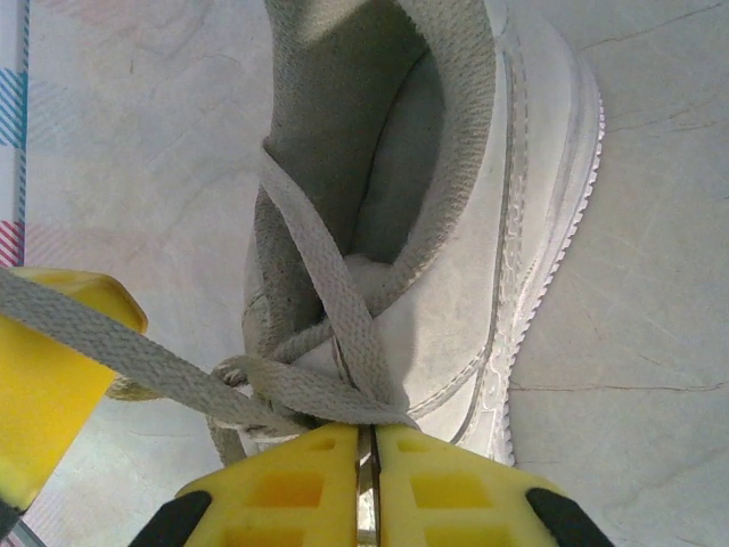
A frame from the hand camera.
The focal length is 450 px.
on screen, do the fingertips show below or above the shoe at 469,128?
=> Below.
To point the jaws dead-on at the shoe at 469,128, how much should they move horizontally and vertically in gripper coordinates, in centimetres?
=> Right by 2.2 centimetres / up by 5.8 centimetres.
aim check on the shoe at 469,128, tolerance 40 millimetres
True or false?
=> False.
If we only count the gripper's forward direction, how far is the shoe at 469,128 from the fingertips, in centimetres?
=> About 3.3 centimetres.
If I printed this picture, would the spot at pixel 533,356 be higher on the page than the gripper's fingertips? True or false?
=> True.
